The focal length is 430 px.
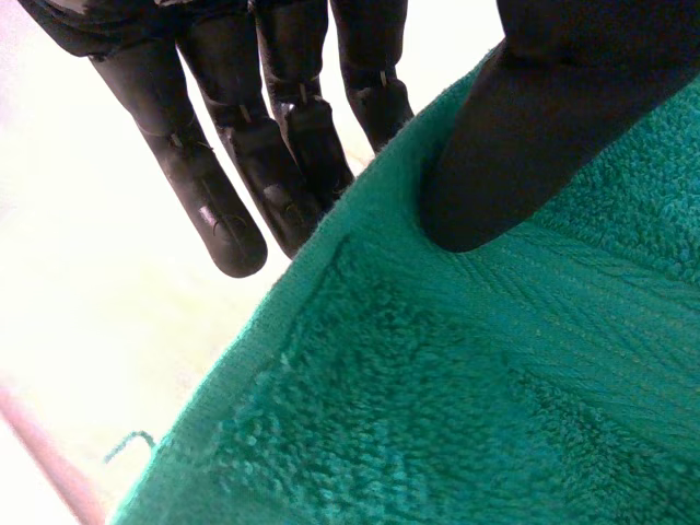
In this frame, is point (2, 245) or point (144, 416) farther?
point (2, 245)

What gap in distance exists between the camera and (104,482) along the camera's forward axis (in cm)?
50.6

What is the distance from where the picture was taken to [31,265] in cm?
62.4

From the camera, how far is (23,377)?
1.861 ft

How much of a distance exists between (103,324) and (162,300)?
8.8 centimetres

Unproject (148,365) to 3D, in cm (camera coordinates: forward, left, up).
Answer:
(54.3, 25.8, -12.7)

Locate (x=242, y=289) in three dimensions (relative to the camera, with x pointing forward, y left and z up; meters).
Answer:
(0.564, 0.143, -0.030)

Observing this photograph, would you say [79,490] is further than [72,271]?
No

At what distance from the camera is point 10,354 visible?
581 mm

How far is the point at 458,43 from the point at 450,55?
24 millimetres

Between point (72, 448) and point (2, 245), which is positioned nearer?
point (72, 448)

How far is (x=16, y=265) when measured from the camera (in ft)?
2.058

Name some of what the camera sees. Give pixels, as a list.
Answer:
- towel [492, 382]

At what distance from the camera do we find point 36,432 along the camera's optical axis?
539 millimetres

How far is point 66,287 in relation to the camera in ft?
1.969

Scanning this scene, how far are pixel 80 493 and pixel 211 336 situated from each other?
0.235 metres

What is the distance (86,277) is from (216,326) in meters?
0.213

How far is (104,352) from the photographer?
1.833 feet
